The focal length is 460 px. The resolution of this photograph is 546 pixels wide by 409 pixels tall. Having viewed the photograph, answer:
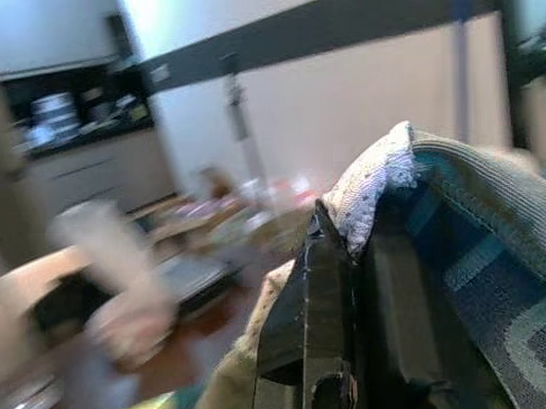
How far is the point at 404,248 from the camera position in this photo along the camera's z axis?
0.254 ft

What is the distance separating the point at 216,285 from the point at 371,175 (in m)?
0.734

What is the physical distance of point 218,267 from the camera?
0.840 metres

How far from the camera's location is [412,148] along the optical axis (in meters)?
0.088

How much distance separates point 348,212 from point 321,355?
3.1cm

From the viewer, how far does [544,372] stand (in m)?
0.091

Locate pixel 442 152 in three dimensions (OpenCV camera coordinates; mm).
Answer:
(33, -10, 89)

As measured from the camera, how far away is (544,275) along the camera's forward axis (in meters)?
0.088

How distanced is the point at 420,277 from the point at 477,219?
2.7cm

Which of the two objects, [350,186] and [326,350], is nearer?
[326,350]

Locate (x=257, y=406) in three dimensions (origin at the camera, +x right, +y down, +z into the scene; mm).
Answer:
(-2, 29, 67)

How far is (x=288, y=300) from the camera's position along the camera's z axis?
7.6cm

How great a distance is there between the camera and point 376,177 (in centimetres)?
8.8

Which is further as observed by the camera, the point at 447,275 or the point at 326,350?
the point at 447,275

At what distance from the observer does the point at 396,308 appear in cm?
6.8

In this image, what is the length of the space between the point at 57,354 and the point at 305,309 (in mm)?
909

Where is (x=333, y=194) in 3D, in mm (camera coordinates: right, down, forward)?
(13, -2, 96)

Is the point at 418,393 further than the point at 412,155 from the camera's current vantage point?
No

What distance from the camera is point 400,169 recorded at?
8.7cm

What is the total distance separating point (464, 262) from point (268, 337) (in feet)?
0.163

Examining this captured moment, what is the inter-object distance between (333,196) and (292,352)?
0.037 m
